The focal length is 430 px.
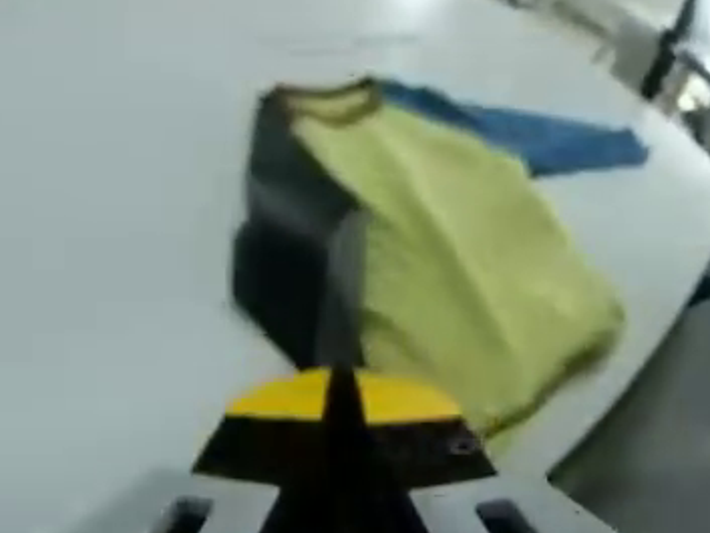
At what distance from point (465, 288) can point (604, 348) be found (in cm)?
14.4

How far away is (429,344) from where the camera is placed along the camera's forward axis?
28.4 cm

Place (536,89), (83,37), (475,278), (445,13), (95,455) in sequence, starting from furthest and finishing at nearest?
1. (445,13)
2. (536,89)
3. (83,37)
4. (475,278)
5. (95,455)

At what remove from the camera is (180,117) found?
39.3 cm

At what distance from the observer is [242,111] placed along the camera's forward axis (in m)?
0.42

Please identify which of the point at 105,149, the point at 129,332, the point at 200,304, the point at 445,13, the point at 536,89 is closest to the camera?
the point at 129,332

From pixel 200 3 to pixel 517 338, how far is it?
2.245 ft

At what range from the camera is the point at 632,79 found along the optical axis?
6.133 feet

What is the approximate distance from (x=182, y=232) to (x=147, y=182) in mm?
67

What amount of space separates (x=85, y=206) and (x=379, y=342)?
25.8 centimetres

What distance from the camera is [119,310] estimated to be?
0.26 meters

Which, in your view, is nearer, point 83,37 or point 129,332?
point 129,332

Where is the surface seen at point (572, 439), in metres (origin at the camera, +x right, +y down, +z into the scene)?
(0.156, 0.132, 0.267)

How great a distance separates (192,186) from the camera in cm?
34.3

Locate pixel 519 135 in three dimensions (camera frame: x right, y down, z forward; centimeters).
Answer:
(20.6, -15.5, 48.6)

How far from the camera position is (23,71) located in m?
0.39

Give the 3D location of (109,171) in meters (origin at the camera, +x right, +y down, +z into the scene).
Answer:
(-0.219, -0.077, 0.331)

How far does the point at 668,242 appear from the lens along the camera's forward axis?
0.43m

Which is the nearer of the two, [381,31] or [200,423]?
[200,423]

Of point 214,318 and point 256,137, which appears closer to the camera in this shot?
point 214,318

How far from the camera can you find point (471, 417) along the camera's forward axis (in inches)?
9.88

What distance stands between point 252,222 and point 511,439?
0.792ft

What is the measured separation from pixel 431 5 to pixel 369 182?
24.97 inches
